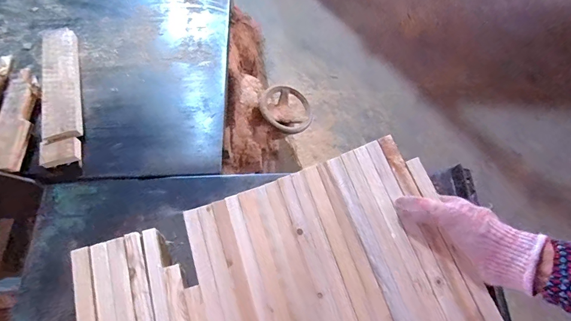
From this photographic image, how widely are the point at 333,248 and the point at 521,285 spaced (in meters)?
0.19

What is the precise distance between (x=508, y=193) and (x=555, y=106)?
0.52 m

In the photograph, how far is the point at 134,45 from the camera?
0.57 m

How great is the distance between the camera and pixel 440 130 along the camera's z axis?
133.3 centimetres

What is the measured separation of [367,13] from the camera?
1591mm

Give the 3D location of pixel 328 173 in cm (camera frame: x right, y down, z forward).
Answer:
(5.4, 1.6, 42.2)

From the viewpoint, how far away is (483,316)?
351 mm

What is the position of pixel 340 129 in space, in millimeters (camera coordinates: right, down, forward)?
(215, -120, 1324)

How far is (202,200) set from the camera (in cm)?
47.1

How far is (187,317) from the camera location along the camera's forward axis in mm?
361

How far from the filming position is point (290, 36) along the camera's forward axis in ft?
5.01

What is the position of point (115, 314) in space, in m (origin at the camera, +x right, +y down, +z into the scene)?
(-0.177, 0.160, 0.355)

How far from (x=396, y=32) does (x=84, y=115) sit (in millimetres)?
1366

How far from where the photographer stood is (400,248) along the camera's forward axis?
1.258 ft

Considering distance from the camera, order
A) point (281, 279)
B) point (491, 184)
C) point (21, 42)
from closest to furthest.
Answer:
point (281, 279) → point (21, 42) → point (491, 184)

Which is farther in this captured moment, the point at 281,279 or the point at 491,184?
the point at 491,184

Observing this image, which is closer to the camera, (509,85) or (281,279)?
(281,279)

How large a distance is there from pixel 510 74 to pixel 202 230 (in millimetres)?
1645

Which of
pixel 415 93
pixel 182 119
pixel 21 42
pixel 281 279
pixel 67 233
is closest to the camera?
pixel 281 279

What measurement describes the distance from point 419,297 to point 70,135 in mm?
498

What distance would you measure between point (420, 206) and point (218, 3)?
0.49 m

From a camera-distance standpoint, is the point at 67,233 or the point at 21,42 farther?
the point at 21,42

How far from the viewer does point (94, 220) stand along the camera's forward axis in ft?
1.49
